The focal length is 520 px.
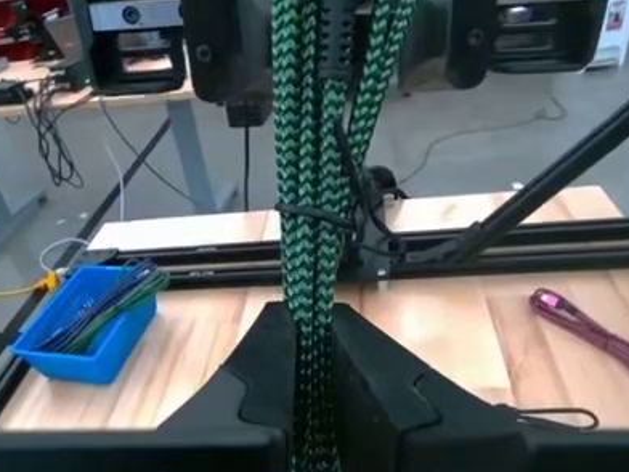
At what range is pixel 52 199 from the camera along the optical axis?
2887 mm

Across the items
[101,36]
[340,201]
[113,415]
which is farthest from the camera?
[113,415]

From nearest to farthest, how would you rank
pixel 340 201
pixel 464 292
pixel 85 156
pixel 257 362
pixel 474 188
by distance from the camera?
1. pixel 257 362
2. pixel 340 201
3. pixel 464 292
4. pixel 474 188
5. pixel 85 156

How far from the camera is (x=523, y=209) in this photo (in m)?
0.582

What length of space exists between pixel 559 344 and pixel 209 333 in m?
0.370

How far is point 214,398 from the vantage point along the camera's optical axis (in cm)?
6.5

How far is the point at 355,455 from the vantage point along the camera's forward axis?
7.9 cm

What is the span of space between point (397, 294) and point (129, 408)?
0.325m

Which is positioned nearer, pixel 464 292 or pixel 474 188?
pixel 464 292

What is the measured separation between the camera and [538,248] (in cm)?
64.3

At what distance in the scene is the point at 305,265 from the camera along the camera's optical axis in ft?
0.324

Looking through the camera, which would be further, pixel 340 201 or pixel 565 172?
pixel 565 172

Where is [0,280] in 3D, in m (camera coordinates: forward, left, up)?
(2.270, 1.454, -0.205)

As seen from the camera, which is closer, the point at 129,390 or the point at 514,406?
the point at 514,406

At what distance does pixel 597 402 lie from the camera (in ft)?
1.563

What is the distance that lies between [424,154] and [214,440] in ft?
9.246

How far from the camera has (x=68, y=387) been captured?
1.810 ft

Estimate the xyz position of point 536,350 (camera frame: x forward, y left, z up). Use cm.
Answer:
(53.2, -21.7, -11.3)

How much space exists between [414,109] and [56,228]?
2.205 metres

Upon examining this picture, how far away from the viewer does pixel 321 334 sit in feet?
0.319

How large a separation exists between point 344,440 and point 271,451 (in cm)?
5.4

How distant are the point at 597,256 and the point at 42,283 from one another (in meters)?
2.085

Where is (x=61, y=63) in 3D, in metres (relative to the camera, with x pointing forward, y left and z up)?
(1.871, 0.951, 0.650)
